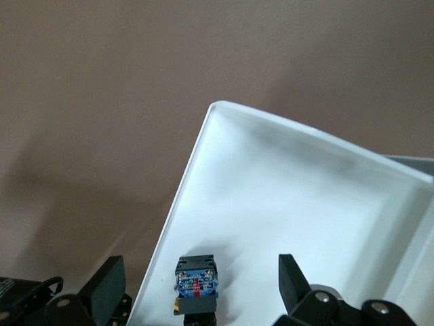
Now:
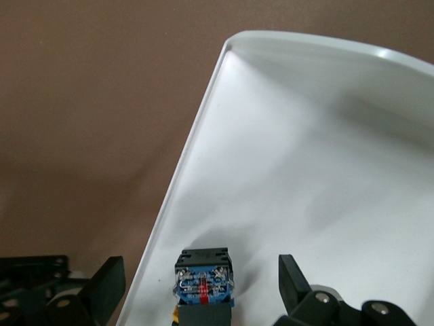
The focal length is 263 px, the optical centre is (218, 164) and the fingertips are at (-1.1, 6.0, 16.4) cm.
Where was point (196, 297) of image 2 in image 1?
[191, 292]
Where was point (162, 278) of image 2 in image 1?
[164, 278]
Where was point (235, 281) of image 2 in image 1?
[219, 279]
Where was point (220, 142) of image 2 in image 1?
[206, 177]
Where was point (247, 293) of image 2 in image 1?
[229, 287]
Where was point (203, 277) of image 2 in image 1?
[196, 277]
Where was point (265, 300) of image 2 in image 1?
[243, 292]
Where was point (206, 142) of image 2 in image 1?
[195, 177]
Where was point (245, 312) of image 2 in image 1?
[228, 301]
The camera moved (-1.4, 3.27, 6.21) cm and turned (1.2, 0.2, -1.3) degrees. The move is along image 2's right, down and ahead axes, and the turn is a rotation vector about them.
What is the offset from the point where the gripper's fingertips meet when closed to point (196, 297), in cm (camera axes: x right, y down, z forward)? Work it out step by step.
Same point in image 1: (191, 292)
Lens distortion: small
With the camera's turn undone = (191, 292) rotated by (-1.2, -0.2, 1.3) degrees = (187, 298)
Disparity in x = 187 − 196 = -9 px, too small to triangulate
Depth ≈ 16.3 cm
Right of the camera = (x − centre x) × depth ÷ focal length = (196 − 218) × 16.3 ÷ 263 = -1.4 cm
Down from the camera = (y − centre y) × depth ÷ focal length = (297 − 164) × 16.3 ÷ 263 = 8.2 cm
From the fingertips = (right, down, depth) − fingertips = (-1.4, 8.2, 16.3) − (-1.1, 6.0, 16.4) = (-0.3, 2.2, -0.1) cm
Is that point where the fingertips would close? no
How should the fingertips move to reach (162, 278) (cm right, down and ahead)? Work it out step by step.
Same point in image 1: (164, 278)
Lens distortion: small
With the camera's turn undone = (164, 278) rotated by (-1.2, -0.2, 1.3) degrees = (160, 283)
Disparity in y = 283 − 278 = 5 px, too small to triangulate
Depth ≈ 19.7 cm
Right of the camera = (x − centre x) × depth ÷ focal length = (162 − 218) × 19.7 ÷ 263 = -4.2 cm
Down from the camera = (y − centre y) × depth ÷ focal length = (278 − 164) × 19.7 ÷ 263 = 8.5 cm
From the fingertips = (right, down, depth) − fingertips = (-4.2, 8.5, 19.7) − (-1.1, 6.0, 16.4) = (-3.1, 2.5, 3.3) cm
Is that point where the fingertips would close? no
